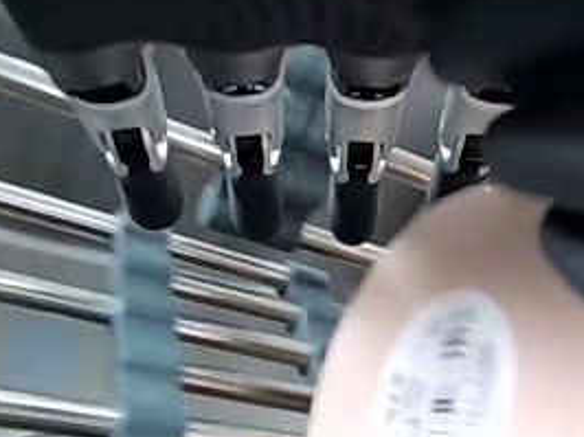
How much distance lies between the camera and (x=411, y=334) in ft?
0.45

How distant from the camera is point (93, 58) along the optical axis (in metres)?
0.12

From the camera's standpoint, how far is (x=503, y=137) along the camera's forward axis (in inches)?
2.63

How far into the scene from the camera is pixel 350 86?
148 millimetres

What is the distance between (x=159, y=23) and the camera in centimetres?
8.9

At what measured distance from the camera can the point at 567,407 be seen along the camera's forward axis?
0.10m

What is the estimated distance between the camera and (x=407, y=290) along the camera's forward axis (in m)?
0.14

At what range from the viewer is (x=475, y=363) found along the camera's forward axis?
11.9 centimetres

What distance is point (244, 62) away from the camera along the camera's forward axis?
142mm
